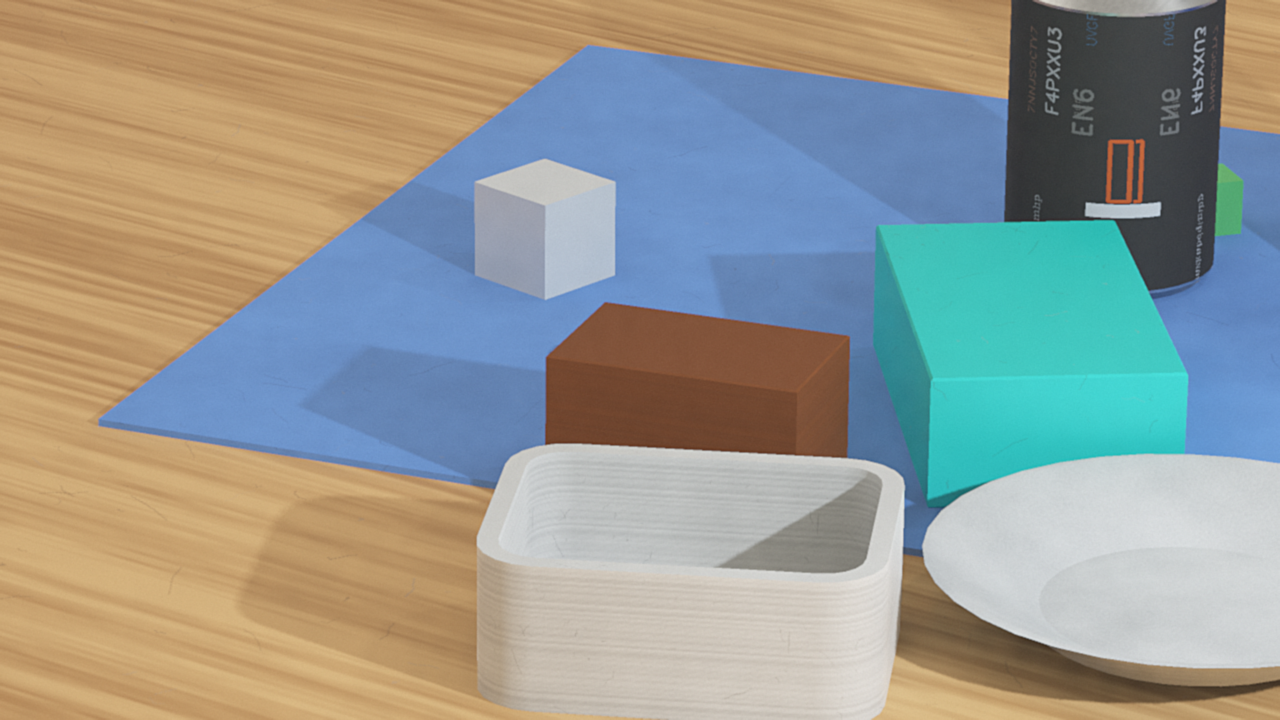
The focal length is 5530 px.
- the block at 544,228 camera depth (m): 1.9
- Distance (the tray at 689,613, the box at 1020,350) (m): 0.2
- closer to viewer the surface at 1072,127 vs the surface at 1235,31: surface at 1072,127
- nearer the camera, the tray at 689,613 or the surface at 414,240: tray at 689,613
- foreground pick, the surface at 658,15 vs the surface at 1086,314: surface at 1086,314
- the surface at 1174,2 distance to camera (m): 1.9
- camera-to-surface at 670,233 distance (m): 2.0
